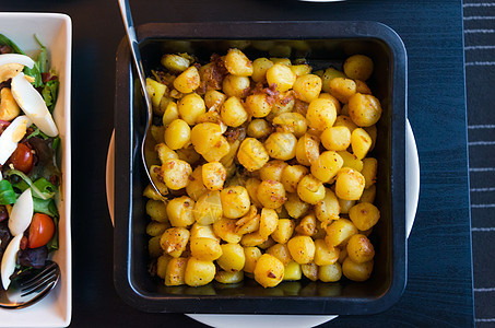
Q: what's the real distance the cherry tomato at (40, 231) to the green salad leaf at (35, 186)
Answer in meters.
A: They're about 0.039 meters apart.
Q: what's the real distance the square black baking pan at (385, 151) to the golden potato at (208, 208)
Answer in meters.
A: They're about 0.148 meters apart.
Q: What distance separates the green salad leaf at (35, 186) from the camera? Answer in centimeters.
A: The green salad leaf at (35, 186) sits about 68.4 centimeters away.
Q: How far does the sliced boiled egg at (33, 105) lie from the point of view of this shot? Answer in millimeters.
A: I'd say 683 millimeters.
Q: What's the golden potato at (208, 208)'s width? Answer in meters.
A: The golden potato at (208, 208): about 0.022 meters.
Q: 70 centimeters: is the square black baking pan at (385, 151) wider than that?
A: no
